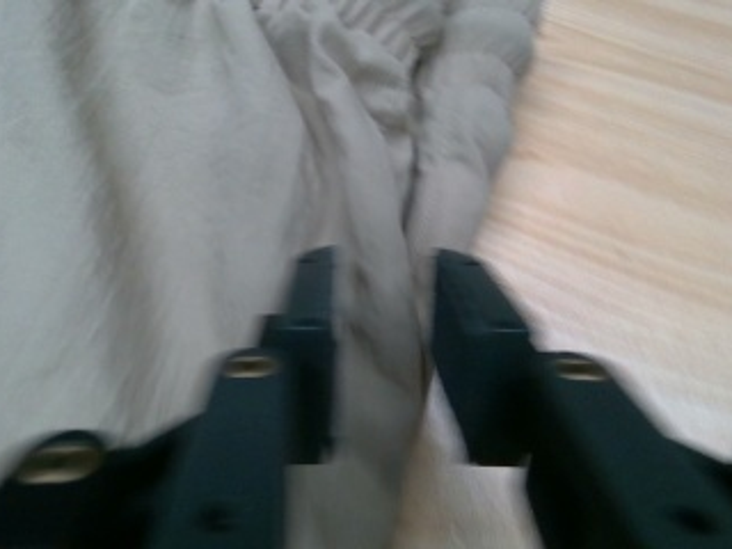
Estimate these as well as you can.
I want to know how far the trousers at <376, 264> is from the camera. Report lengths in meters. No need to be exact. 0.13 meters
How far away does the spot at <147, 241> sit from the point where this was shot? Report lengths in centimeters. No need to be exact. 14 centimeters
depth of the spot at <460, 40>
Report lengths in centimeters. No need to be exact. 18 centimeters
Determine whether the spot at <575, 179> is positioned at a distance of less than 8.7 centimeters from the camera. nope
